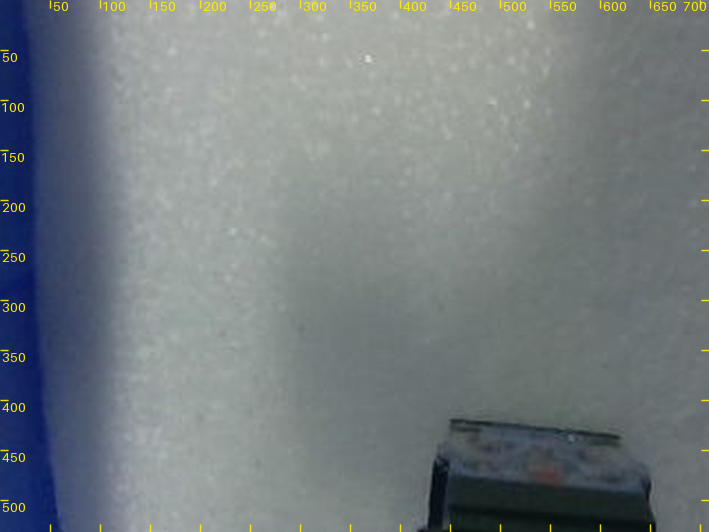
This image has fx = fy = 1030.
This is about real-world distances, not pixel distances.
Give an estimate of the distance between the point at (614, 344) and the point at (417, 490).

Approximately 1.8 inches.

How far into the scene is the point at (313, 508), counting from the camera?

Maybe 7.6 inches.

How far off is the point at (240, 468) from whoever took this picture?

7.6 inches, roughly.

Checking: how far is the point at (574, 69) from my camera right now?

I'd say 6.8 inches.

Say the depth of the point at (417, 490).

I'd say 7.5 inches.

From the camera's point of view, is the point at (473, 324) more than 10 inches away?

no

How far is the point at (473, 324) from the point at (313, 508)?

approx 1.8 inches

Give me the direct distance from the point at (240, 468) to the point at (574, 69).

Approximately 3.7 inches.

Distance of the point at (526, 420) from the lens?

Roughly 7.3 inches from the viewpoint.

